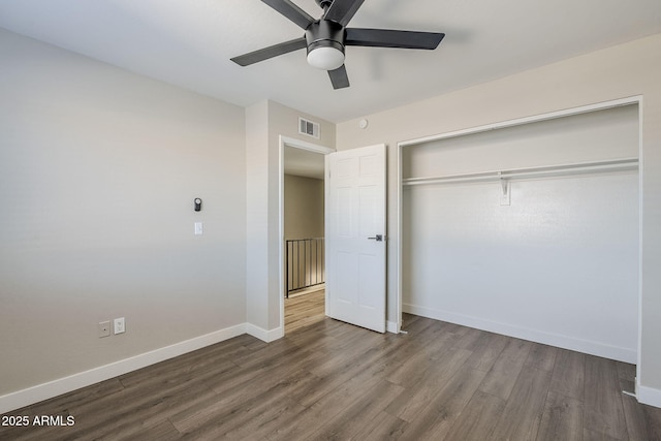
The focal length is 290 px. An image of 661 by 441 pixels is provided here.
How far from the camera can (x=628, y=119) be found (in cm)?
256

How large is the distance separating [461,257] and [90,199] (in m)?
3.80

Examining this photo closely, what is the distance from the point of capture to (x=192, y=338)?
2.93 m

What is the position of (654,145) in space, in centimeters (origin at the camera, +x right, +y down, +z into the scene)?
(228, -53, 203)

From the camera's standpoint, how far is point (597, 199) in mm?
2725

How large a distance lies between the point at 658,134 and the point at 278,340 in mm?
3624

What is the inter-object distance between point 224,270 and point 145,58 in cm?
207

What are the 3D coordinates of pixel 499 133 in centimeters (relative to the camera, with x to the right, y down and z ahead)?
(188, -96, 321)

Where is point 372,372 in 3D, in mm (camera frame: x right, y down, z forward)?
(361, 1309, 2488)

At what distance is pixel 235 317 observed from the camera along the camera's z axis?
3293mm

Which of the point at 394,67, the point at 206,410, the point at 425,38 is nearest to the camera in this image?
the point at 425,38

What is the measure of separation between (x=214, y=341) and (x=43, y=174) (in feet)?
6.83

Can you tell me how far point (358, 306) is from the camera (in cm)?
355

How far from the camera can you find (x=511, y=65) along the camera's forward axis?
2484 millimetres

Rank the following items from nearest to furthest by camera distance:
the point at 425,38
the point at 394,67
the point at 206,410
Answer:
the point at 425,38, the point at 206,410, the point at 394,67

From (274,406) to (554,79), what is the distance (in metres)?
3.45

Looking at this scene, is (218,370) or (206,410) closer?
(206,410)

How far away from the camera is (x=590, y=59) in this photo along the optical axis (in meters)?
2.30

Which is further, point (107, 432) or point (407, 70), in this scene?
point (407, 70)

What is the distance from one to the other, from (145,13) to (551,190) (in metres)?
3.74

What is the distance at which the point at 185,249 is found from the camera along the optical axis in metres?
2.88

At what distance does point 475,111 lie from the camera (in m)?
2.88

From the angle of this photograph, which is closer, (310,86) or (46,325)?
(46,325)
